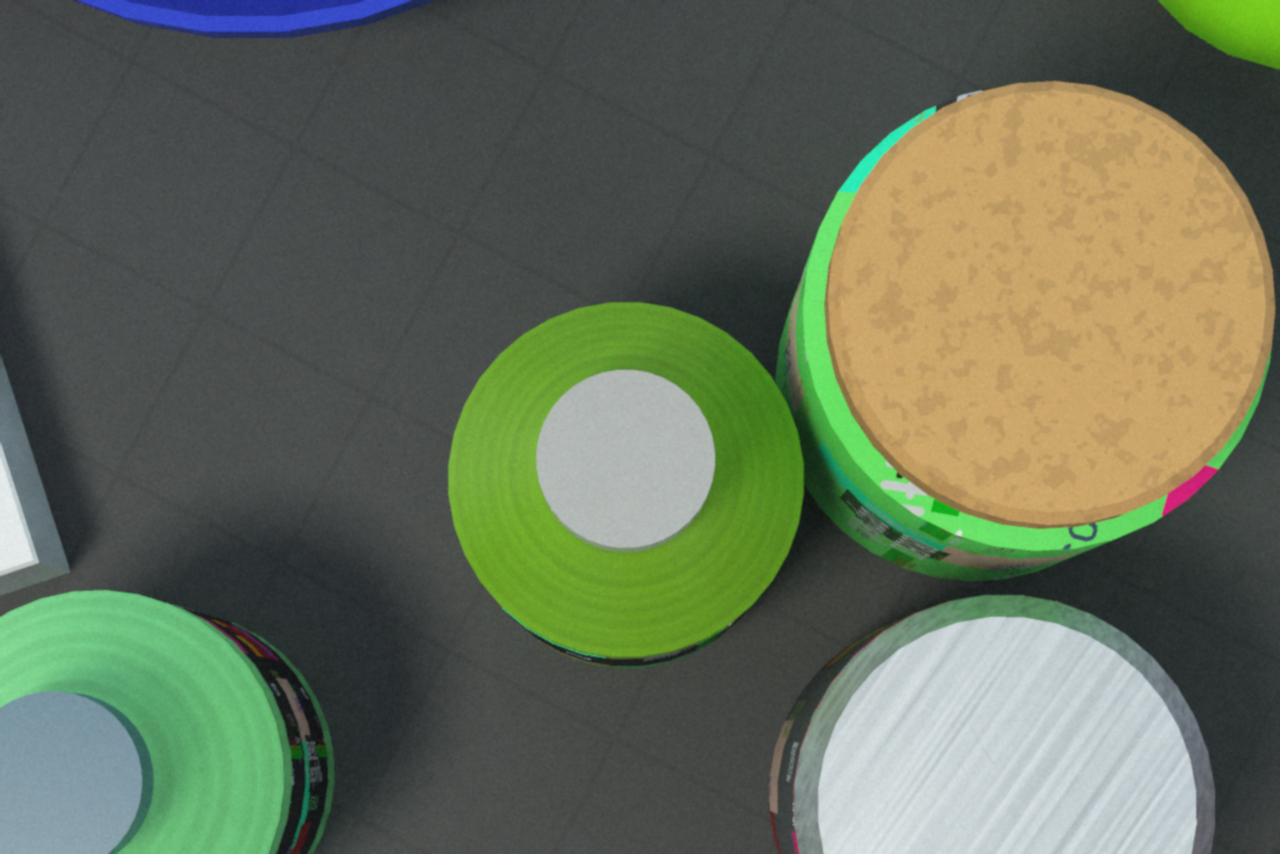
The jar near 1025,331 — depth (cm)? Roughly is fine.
55
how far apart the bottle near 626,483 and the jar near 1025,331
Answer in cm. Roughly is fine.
7
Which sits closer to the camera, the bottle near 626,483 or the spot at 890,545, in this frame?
bottle near 626,483
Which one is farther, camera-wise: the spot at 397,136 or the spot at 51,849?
spot at 397,136
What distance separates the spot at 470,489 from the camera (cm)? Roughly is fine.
58
